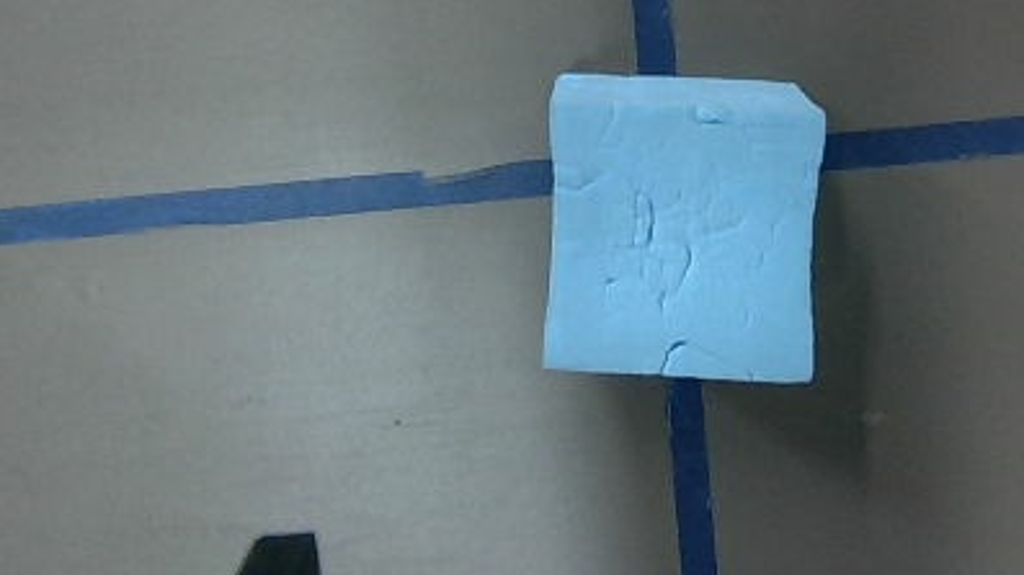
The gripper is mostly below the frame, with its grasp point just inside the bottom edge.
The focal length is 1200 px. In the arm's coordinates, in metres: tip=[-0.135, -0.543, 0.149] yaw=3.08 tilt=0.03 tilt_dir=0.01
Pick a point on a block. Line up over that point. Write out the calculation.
Block: pixel (684, 174)
Where the gripper would land: (659, 338)
Offset right in the picture ≈ 0.006 m
Offset up in the picture ≈ 0.036 m
Picture right, in the arm's axes = (cos(yaw), sin(yaw)) = (cos(3.08), sin(3.08)) = (-0.998, 0.062)
Picture up, in the arm's axes = (-sin(yaw), cos(yaw)) = (-0.062, -0.998)
Move = offset right * picture right + offset up * picture up = 0.006 * (-0.998, 0.062) + 0.036 * (-0.062, -0.998) = (-0.008, -0.036) m
Goal = tip + move = (-0.135, -0.543) + (-0.008, -0.036) = (-0.143, -0.579) m
Length of the move = sqrt((-0.008)^2 + (-0.036)^2) = 0.037 m
Lined up to begin with (within 0.02 m)? 0.037 >= 0.02, so no
